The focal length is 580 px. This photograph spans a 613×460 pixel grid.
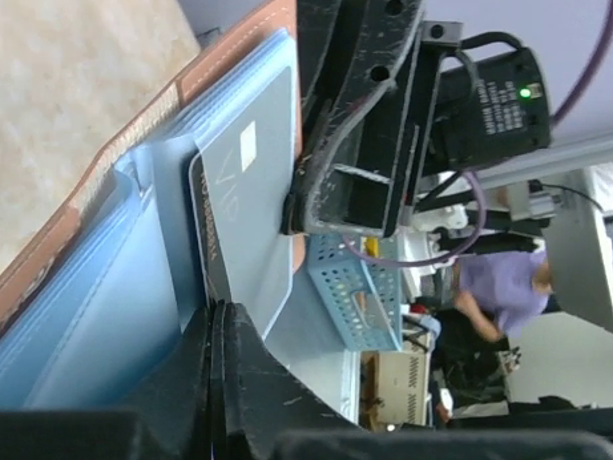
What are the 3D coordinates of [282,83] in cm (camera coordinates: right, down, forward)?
(-0.7, -3.9, 15.4)

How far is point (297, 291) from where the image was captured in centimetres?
77.3

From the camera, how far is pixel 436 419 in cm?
391.9

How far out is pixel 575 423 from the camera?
431.9cm

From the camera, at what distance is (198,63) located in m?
0.129

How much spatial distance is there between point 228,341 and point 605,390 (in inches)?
199.61

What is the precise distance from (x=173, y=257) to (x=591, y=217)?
3.205 feet

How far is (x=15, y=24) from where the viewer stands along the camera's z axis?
0.361 metres

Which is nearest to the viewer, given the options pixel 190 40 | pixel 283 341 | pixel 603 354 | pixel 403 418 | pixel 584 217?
pixel 190 40

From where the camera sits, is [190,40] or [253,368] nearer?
[253,368]

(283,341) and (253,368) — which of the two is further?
(283,341)

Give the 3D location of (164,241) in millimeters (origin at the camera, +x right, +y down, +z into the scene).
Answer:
(-29, 2, 113)

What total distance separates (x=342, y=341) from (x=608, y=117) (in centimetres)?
46.7

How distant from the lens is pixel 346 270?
2.667ft

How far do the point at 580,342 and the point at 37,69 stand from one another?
16.264ft

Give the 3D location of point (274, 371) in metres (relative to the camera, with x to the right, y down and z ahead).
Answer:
(-0.006, 0.025, 0.102)

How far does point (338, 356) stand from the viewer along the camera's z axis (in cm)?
88.8

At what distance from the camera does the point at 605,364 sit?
459.9 centimetres

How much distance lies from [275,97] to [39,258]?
0.269ft

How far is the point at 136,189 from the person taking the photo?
105mm

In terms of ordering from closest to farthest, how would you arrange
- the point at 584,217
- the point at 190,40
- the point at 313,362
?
the point at 190,40
the point at 313,362
the point at 584,217

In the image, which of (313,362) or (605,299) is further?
(605,299)
